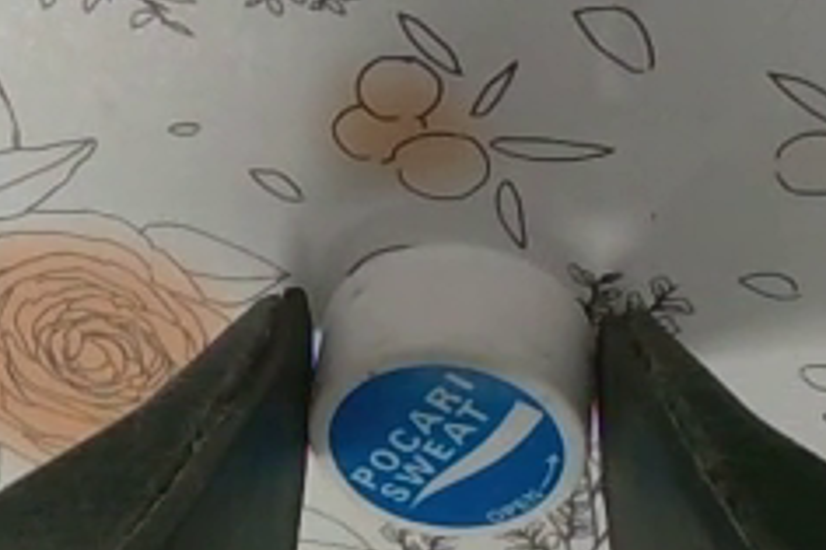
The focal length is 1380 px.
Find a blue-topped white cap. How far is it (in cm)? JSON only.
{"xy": [453, 359], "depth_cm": 13.3}
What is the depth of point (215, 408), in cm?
10.9
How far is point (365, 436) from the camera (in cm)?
14.0
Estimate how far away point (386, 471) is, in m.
0.143
